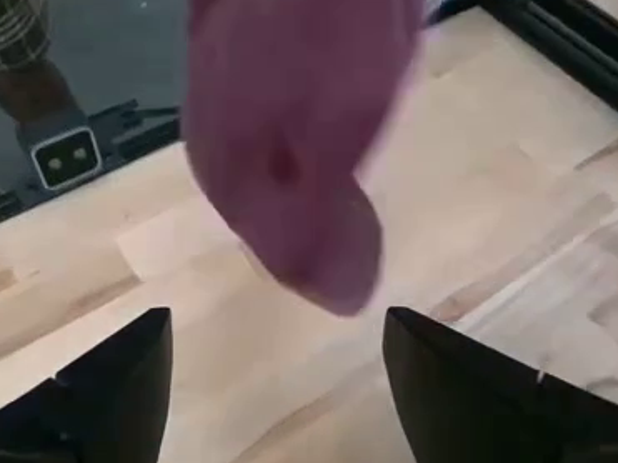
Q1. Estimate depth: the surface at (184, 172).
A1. 0.406 m

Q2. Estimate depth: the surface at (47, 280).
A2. 0.340 m

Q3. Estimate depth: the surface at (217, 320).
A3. 0.349 m

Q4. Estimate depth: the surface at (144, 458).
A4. 0.080 m

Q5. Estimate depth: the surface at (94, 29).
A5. 1.844 m

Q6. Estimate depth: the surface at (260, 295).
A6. 0.364 m

